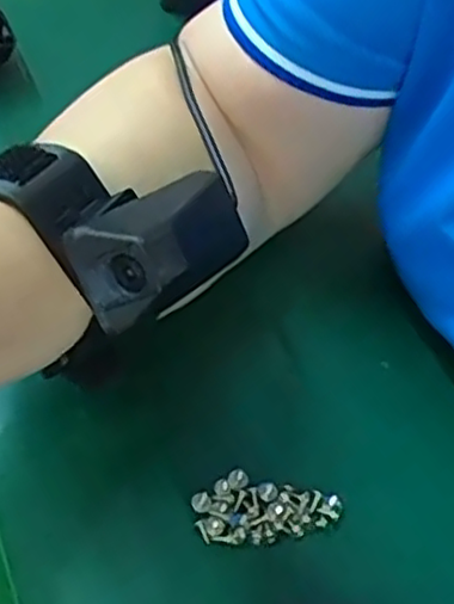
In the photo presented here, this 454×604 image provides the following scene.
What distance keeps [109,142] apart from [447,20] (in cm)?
14.2

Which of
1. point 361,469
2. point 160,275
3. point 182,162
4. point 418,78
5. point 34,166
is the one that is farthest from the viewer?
point 182,162

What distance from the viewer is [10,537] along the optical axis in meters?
0.279

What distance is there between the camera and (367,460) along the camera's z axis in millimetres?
313

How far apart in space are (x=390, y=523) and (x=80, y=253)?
0.162 metres

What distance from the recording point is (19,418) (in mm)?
300

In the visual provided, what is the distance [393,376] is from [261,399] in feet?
0.201

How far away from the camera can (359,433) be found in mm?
321

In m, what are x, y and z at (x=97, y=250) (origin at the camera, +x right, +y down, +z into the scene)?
(-0.036, -0.014, 0.214)

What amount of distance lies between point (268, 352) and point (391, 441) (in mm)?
62

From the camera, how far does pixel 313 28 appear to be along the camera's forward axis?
278 mm

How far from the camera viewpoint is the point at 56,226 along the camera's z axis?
0.241 metres

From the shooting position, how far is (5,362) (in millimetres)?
231

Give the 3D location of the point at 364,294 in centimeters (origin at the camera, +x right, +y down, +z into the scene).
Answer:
(6.4, -0.4, 36.6)

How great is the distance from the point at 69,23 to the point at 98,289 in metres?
0.459

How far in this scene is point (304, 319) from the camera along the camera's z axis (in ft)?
1.160

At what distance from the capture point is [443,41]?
0.857ft

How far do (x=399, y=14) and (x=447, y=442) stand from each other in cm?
17.0

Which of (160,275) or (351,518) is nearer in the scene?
(160,275)

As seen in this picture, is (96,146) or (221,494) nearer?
(221,494)

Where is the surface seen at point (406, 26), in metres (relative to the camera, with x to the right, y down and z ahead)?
(0.060, -0.093, 0.266)

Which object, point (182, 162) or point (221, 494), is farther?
point (182, 162)

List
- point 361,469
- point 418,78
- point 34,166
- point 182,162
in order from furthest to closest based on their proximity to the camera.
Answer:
point 182,162, point 361,469, point 418,78, point 34,166
